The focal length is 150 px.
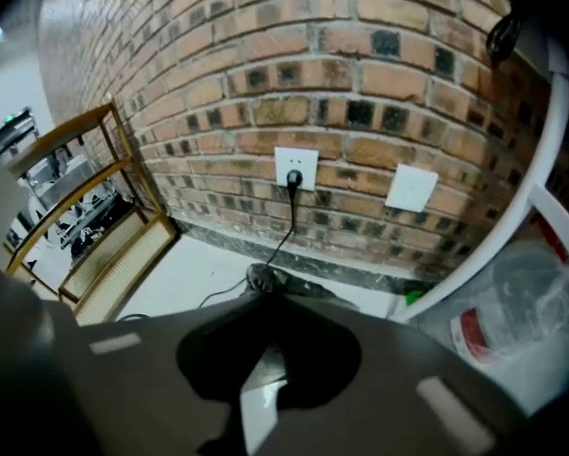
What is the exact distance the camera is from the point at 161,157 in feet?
1.32

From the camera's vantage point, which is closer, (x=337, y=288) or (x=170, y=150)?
(x=170, y=150)

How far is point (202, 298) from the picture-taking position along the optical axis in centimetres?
48.8

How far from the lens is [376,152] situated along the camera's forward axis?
0.771ft

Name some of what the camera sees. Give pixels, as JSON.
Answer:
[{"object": "bunched bag", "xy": [282, 283]}]

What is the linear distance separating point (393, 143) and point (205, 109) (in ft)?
1.30

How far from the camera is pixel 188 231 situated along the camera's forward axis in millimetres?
674

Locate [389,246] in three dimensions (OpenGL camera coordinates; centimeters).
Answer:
(28.8, -5.2, -37.0)

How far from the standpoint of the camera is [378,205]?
0.30 metres

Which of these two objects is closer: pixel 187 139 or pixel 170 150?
pixel 187 139

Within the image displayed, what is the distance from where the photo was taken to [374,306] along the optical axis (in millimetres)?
459

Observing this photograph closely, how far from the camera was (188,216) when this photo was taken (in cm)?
60.9

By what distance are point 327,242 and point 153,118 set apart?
664mm

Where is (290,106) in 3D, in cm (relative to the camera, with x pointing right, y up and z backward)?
(1.5, 21.7, -22.4)

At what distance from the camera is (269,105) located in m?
0.23

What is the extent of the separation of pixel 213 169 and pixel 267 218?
21.3 centimetres

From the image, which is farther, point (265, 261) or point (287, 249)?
point (265, 261)

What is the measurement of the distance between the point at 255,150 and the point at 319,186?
16.6 centimetres
